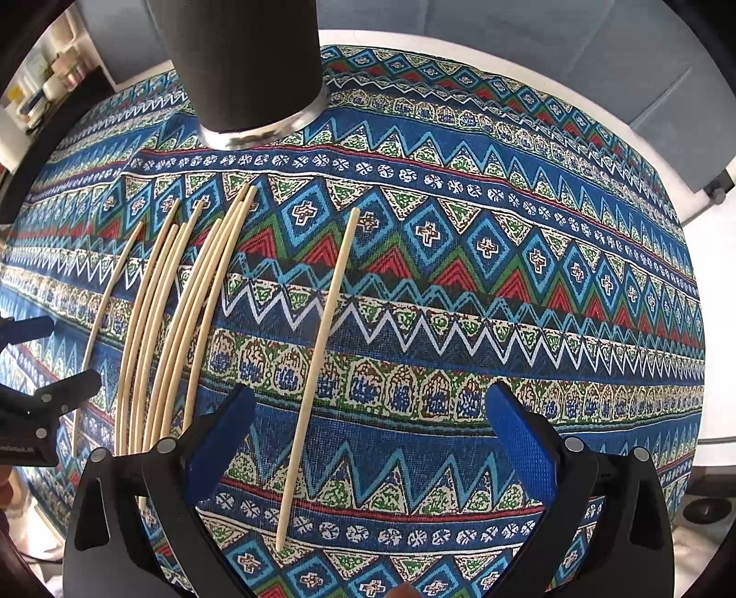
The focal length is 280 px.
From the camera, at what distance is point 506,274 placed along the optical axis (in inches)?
5.45

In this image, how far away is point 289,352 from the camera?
0.123m

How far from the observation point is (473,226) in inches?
5.71

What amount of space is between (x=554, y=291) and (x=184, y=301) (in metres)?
0.202

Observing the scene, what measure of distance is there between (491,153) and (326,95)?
127 mm

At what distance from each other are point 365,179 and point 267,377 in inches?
4.58

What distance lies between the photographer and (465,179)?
15.4cm

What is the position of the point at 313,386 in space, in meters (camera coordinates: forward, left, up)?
(0.119, 0.024, -0.035)

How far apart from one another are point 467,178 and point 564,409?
0.484 feet

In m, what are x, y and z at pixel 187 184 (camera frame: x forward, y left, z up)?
(0.146, 0.118, 0.080)

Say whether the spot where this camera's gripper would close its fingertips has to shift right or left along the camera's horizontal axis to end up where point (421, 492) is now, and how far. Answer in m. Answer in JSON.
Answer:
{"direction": "right", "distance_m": 0.024}

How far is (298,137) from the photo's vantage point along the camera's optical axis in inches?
6.21

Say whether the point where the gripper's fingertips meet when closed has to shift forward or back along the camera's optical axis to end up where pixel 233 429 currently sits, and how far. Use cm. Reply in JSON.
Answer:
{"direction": "back", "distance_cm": 5.0}

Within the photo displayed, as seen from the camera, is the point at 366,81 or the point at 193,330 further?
the point at 366,81

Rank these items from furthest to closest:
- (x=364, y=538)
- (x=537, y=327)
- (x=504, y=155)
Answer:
(x=504, y=155) → (x=537, y=327) → (x=364, y=538)

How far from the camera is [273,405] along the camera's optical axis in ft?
0.381

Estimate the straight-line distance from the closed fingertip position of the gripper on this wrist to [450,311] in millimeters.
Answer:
51

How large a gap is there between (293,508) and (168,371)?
90mm

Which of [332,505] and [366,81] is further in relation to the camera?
[366,81]

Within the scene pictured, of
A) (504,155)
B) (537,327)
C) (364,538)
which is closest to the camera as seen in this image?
(364,538)

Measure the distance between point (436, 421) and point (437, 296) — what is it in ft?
0.191

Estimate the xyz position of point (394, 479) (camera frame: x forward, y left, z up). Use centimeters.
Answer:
(11.1, -1.2, -7.8)

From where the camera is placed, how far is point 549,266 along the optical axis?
0.465 feet

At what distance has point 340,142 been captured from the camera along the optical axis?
158mm

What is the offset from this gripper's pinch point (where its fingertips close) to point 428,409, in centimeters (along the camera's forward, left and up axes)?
(-0.9, -2.6, -1.0)

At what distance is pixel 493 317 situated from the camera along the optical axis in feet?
0.435

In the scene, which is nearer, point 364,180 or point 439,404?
point 439,404
